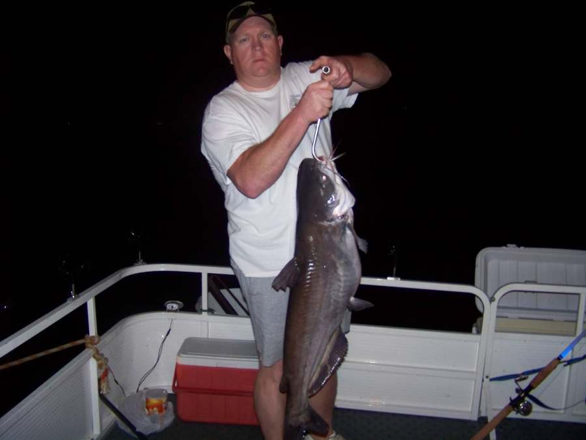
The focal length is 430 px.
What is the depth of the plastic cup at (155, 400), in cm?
317.8
